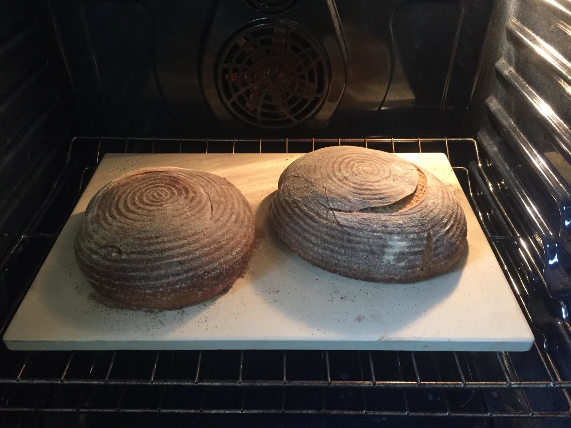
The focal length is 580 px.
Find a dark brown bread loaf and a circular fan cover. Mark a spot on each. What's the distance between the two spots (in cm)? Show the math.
Dark brown bread loaf: at (368, 216), depth: about 63.5 cm
Circular fan cover: at (273, 76), depth: about 75.8 cm
Difference in the image plane: about 21.0 cm
Depth difference = 75.8 - 63.5 = 12.3 cm
Straight-line distance = sqrt(difference in the image plane^2 + depth difference^2) = sqrt(21.0^2 + 12.3^2) = 24.3 cm
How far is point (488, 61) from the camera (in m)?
0.767
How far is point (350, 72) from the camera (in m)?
0.771
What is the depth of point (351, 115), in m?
0.822
